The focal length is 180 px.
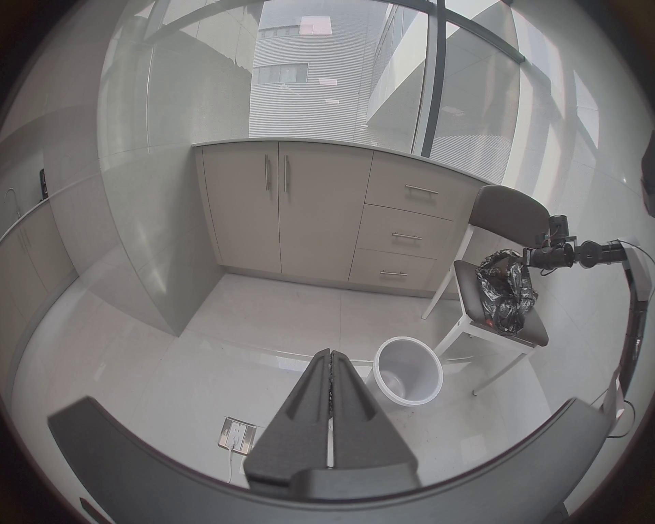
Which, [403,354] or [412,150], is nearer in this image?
[403,354]

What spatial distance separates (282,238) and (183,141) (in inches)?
25.10

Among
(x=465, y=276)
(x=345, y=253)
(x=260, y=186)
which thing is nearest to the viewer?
(x=465, y=276)

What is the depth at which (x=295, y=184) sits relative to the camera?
69.1 centimetres

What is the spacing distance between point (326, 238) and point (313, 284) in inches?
14.62

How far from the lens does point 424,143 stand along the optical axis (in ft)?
2.862

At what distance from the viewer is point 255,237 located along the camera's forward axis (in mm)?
852

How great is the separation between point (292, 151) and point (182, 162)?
0.478 m

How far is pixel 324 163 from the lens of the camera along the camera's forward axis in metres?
0.640

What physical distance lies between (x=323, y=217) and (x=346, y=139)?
2.149 ft

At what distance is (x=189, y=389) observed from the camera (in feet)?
1.598

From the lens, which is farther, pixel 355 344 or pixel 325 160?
pixel 355 344

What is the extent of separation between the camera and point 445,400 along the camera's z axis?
0.551 m

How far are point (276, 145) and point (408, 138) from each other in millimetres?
897

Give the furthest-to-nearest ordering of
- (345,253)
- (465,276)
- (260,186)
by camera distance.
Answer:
(345,253), (260,186), (465,276)

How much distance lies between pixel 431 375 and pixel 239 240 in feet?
3.350

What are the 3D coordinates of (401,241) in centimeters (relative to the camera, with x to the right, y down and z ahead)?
(35.6, -10.5, 81.0)

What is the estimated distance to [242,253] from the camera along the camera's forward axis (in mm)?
911

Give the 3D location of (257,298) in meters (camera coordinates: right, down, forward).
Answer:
(-0.395, 0.202, 0.948)

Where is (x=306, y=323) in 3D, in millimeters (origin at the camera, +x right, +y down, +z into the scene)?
(-106, 305, 854)

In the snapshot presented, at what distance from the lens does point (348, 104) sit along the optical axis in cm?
86.7

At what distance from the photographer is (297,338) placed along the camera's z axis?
0.782 metres

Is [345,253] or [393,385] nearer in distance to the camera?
[393,385]
